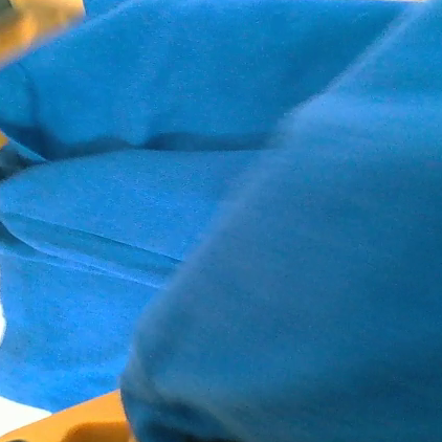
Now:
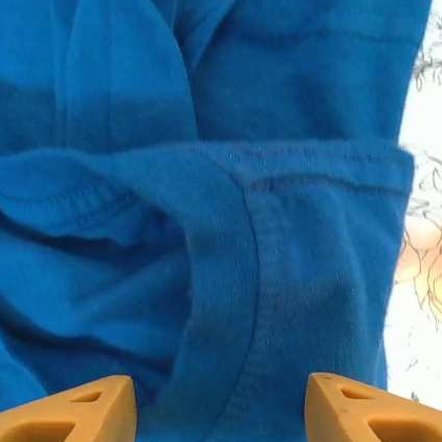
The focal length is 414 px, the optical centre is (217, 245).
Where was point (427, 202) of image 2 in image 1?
out of view
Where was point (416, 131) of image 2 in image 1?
out of view
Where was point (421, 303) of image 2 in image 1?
out of view
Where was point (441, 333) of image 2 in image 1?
out of view
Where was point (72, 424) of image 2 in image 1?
on the gripper
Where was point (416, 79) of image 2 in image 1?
out of view
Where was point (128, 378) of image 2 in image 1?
on the gripper
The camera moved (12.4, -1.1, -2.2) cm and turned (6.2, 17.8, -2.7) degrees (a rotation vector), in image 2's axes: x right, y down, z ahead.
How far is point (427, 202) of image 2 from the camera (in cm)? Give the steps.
Match in image 1: out of view, so can't triangulate
Depth by eye ≈ 13.3 cm
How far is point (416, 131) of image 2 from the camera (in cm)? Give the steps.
Match in image 1: out of view, so can't triangulate
Depth by eye ≈ 13.1 cm
